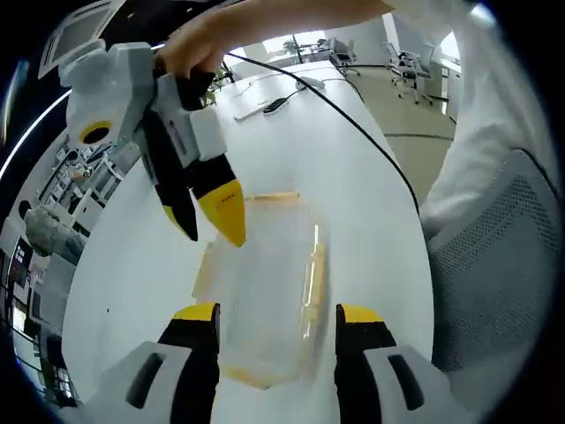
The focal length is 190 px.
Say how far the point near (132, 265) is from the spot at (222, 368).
31.9cm.
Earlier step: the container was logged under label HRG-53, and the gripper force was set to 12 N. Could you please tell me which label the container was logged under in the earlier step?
The container was logged under label HRG-53.
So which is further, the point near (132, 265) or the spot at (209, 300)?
The point near (132, 265).
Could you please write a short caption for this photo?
A fisheye view shows a gripper over a white surface in an office, with a hand-held gripper reaching in from the upper left.
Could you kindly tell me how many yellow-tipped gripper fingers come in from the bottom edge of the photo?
Two fingers.
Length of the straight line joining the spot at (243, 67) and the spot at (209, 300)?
364.6cm.
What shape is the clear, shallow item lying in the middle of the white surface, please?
Roughly rectangular.
